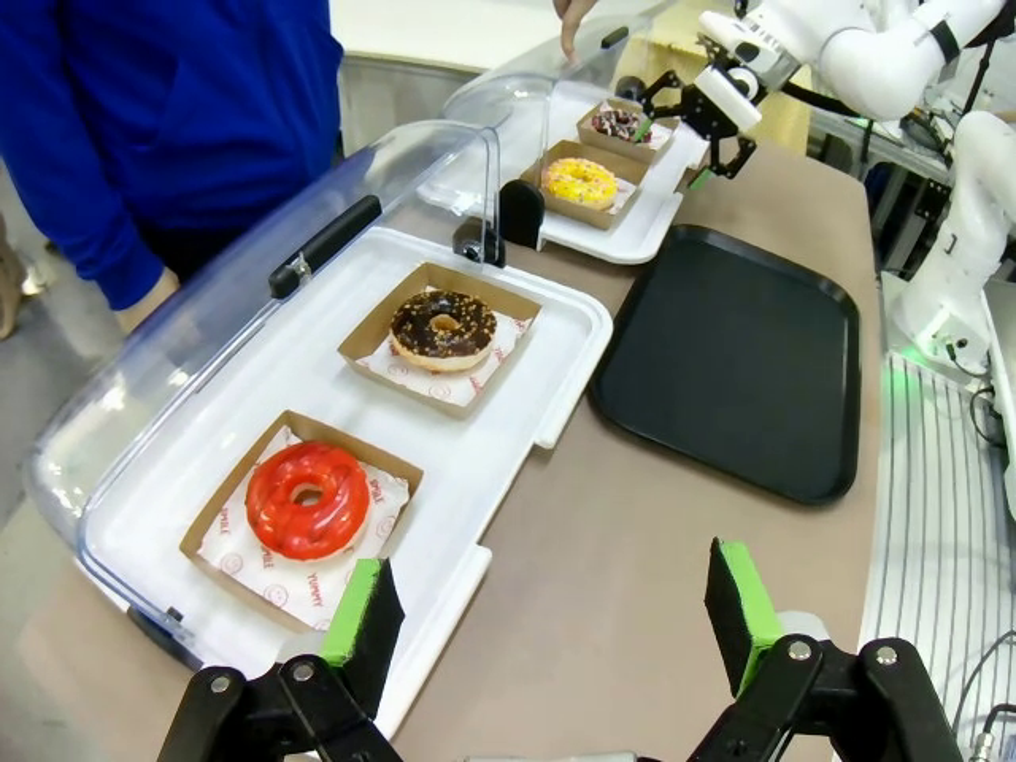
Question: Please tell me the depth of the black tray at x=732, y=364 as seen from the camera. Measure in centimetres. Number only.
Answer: 55

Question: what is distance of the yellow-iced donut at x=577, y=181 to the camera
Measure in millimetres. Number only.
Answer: 679

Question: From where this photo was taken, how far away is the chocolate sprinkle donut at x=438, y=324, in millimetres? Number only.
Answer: 518

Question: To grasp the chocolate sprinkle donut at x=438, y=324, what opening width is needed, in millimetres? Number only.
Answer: 95

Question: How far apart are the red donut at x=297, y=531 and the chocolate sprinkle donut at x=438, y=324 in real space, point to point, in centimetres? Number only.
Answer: 23

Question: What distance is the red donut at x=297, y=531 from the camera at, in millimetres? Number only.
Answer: 369

